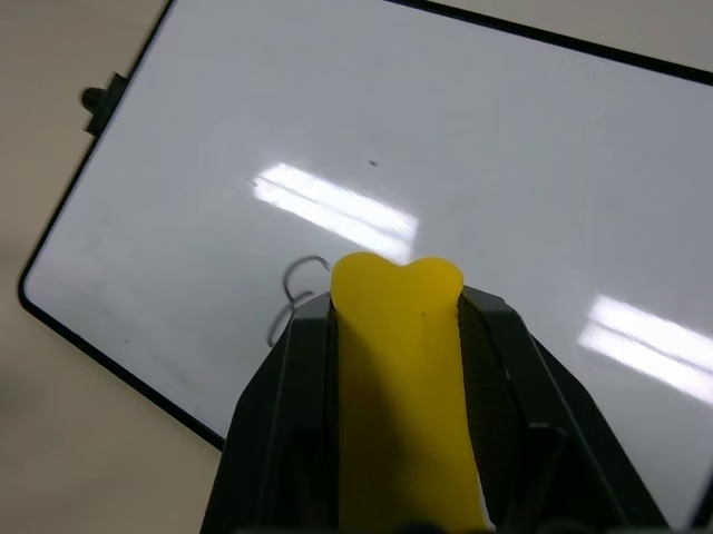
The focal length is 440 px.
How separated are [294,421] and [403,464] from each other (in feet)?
0.105

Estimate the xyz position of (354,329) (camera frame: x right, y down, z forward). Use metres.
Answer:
(0.001, 0.013, 0.091)

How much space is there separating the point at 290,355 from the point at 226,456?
0.018 meters

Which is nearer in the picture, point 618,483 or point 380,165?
point 618,483

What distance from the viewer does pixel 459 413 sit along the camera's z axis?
8.6 cm

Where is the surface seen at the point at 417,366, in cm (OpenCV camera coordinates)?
(1.3, 2.0, 8.8)

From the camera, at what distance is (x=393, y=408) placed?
85 mm

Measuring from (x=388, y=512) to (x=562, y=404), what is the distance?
4.0cm

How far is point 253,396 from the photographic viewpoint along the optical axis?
0.221 feet

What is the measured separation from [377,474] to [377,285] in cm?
3.8

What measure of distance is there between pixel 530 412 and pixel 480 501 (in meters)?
0.030

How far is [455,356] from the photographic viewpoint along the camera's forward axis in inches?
3.54

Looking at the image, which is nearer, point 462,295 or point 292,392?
point 292,392

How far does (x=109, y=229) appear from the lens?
0.197 m

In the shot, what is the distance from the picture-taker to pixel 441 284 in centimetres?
9.7

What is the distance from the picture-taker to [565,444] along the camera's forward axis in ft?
0.199

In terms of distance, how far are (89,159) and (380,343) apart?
0.612ft

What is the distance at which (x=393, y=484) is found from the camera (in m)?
0.083

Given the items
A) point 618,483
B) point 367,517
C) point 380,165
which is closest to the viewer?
point 618,483

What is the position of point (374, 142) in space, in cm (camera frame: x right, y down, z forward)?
(0.9, -4.8, 17.0)

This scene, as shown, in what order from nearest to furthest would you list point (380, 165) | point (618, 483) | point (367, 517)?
point (618, 483), point (367, 517), point (380, 165)

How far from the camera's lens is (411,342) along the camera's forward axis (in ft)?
0.296

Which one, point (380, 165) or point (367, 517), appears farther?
point (380, 165)
